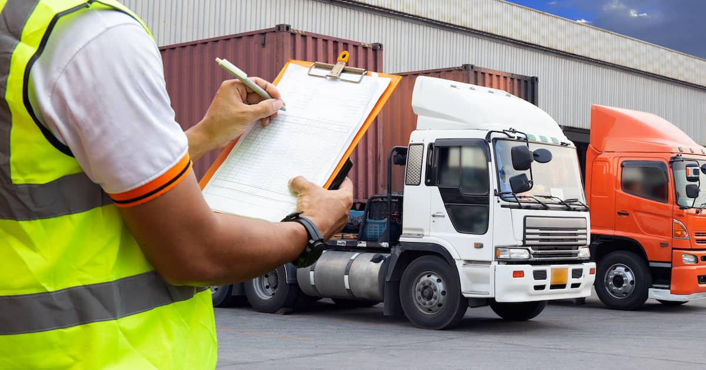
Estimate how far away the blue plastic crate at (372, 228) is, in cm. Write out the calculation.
Opposite edges: (361, 230), (385, 230)
True size ~ 32.1 cm
Size in the image = 385 - 361 = 24 px
Focal length ~ 840 px
Depth = focal length * true size / size in the image = 840 * 32.1 / 24 = 1123.5 cm
